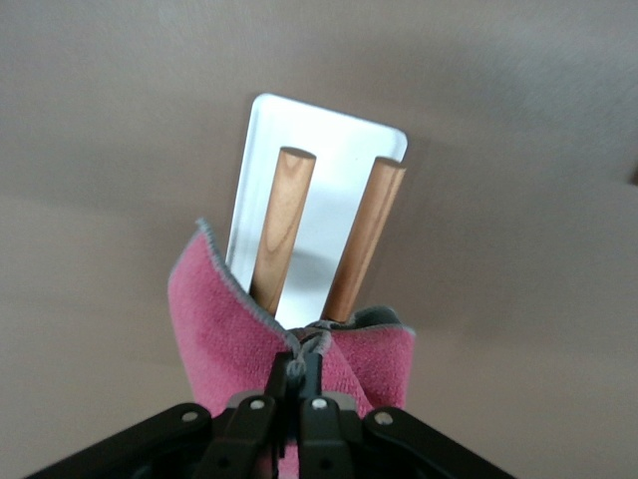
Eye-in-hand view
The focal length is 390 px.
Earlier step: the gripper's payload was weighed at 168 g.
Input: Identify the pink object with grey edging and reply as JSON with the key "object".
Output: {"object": "cloth"}
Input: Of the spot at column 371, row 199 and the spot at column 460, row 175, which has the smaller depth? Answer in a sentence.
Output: Pretty sure it's the spot at column 371, row 199.
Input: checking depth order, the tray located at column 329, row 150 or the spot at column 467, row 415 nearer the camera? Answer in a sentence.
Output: The tray located at column 329, row 150 is in front.
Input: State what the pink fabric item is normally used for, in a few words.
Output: Wiping and cleaning surfaces
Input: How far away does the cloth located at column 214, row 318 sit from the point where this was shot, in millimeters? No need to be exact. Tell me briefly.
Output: Maybe 173 mm.
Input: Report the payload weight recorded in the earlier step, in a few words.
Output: 168 g
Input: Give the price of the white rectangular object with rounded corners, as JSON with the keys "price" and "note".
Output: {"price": null, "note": "can't tell the price from the photo"}
